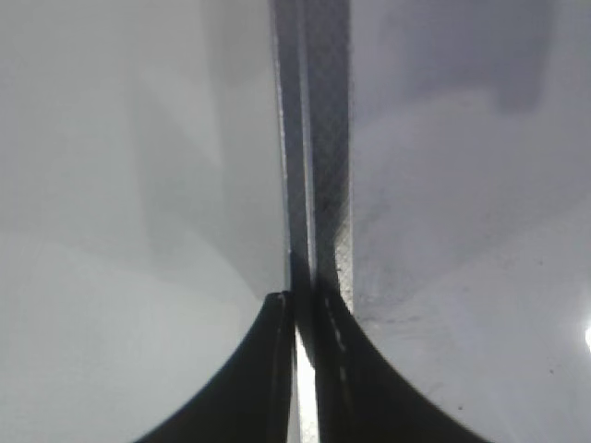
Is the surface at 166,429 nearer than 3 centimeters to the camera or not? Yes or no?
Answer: no
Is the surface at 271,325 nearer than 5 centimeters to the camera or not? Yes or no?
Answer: no
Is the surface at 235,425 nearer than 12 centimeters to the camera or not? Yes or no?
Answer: yes
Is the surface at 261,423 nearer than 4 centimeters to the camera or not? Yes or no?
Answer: no
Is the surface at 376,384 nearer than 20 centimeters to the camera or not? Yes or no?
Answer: yes
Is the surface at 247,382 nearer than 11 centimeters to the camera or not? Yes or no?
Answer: yes
